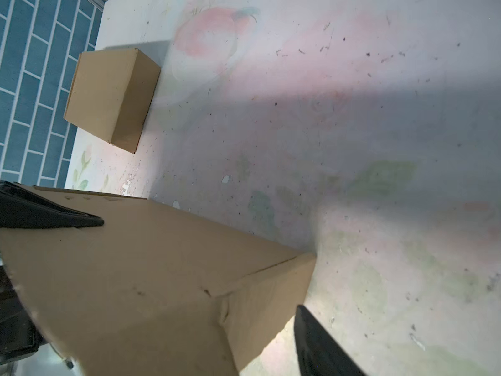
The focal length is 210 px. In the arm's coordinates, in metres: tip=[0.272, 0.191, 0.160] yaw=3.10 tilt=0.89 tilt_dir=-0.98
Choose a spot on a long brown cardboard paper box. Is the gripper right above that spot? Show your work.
Long brown cardboard paper box: pixel (149, 325)
Going straight down, the gripper lands at: (303, 278)
Error right in the picture ≈ -0.015 m
Error up in the picture ≈ 0.001 m
Picture right, in the arm's axes = (cos(yaw), sin(yaw)) = (cos(3.10), sin(3.10)) = (-0.999, 0.042)
Picture up, in the arm's axes = (-sin(yaw), cos(yaw)) = (-0.042, -0.999)
Move = error right × picture right + error up × picture up = -0.015 × (-0.999, 0.042) + 0.001 × (-0.042, -0.999) = (0.015, -0.002) m
New position = tip + move = (0.272, 0.191) + (0.015, -0.002) = (0.287, 0.189) m
Distance to move = √(0.015² + (-0.002)²) = 0.015 m
Lined up (within 0.02 m)? 0.015 < 0.02, so yes
